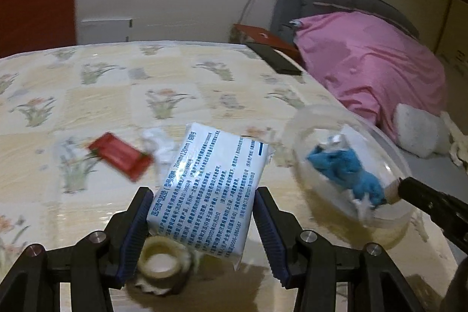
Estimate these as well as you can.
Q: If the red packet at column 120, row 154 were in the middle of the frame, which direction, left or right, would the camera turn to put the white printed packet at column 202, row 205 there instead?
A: right
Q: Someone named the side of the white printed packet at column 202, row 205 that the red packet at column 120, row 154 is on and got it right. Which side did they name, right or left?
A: left
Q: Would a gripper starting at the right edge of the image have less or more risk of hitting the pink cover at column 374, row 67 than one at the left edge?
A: more
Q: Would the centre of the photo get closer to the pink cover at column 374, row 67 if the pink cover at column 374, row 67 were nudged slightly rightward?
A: no
